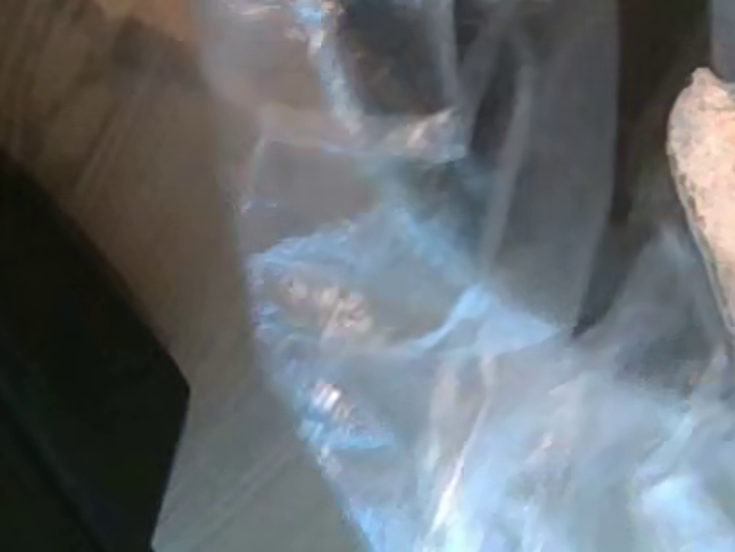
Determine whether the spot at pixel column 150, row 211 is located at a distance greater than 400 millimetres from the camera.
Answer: Yes.
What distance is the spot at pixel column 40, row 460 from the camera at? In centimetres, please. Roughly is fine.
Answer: Roughly 41 centimetres from the viewpoint.
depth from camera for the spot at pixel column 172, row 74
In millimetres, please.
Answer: Around 497 millimetres.
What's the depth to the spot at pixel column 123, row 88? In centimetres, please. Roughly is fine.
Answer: Somewhere near 51 centimetres.
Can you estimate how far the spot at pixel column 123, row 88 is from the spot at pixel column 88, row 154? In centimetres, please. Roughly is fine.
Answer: 5 centimetres or so.
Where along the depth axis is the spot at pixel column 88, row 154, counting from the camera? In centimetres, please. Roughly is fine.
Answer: It's roughly 54 centimetres from the lens.
